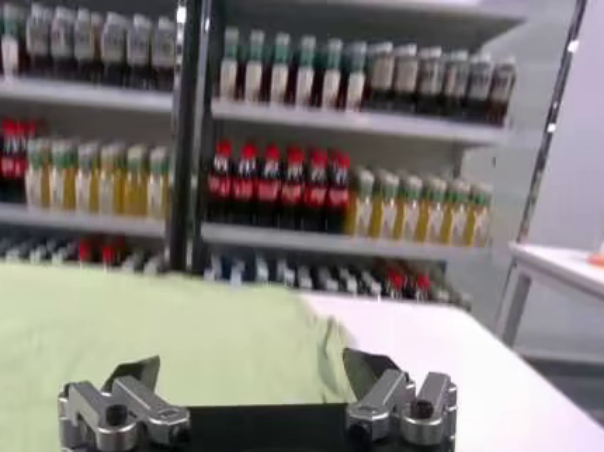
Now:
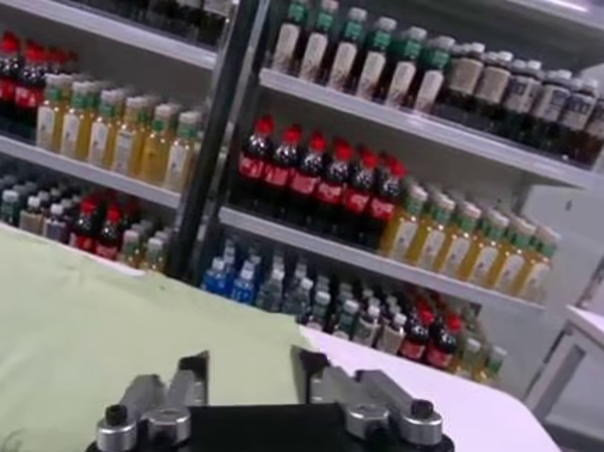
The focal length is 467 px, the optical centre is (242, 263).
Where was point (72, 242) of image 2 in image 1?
hidden
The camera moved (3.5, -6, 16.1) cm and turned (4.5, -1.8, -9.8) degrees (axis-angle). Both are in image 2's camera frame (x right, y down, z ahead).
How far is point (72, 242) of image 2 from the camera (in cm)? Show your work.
Match in image 1: hidden, so can't triangulate
Depth by eye ≈ 128.0 cm
